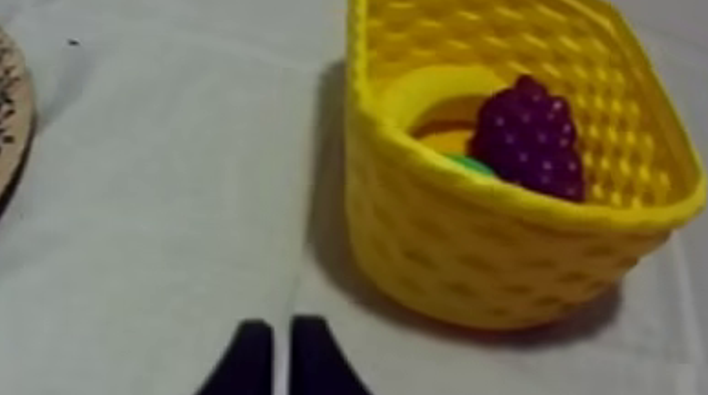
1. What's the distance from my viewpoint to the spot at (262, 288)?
approx. 13 in
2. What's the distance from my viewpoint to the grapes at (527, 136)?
approx. 15 in
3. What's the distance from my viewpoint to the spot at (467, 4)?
approx. 17 in
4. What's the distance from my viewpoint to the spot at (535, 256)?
approx. 11 in
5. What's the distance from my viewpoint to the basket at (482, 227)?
approx. 11 in
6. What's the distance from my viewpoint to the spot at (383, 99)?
approx. 16 in
